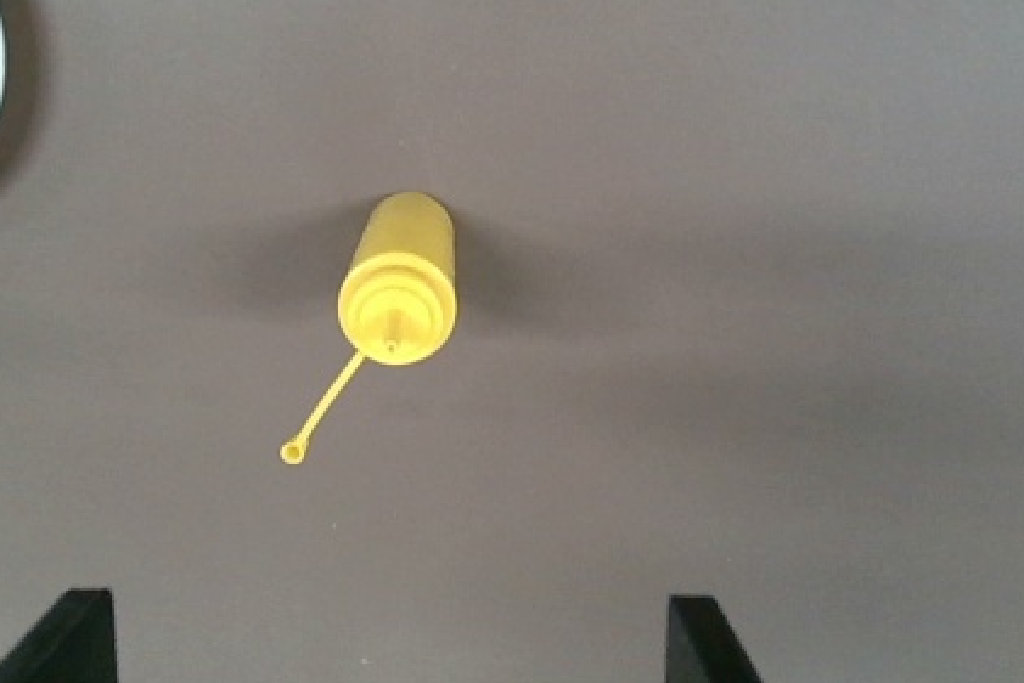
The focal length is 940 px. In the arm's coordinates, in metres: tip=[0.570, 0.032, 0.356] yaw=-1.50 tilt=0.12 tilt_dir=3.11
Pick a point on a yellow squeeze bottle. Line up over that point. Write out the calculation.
Yellow squeeze bottle: pixel (397, 288)
Going straight down, the gripper lands at: (432, 304)
Offset right in the image ≈ -0.014 m
Offset up in the image ≈ 0.007 m
Image right, in the arm's axes = (cos(yaw), sin(yaw)) = (cos(-1.50), sin(-1.50)) = (0.071, -0.997)
Image up, in the arm's axes = (-sin(yaw), cos(yaw)) = (0.997, 0.071)
Move = offset right · image right + offset up · image up = -0.014 · (0.071, -0.997) + 0.007 · (0.997, 0.071) = (0.006, 0.014) m
New position = tip + move = (0.570, 0.032) + (0.006, 0.014) = (0.576, 0.046) m
Distance to move = √(0.006² + 0.014²) = 0.015 m
Lined up to begin with (within 0.02 m)? 0.015 < 0.02, so yes
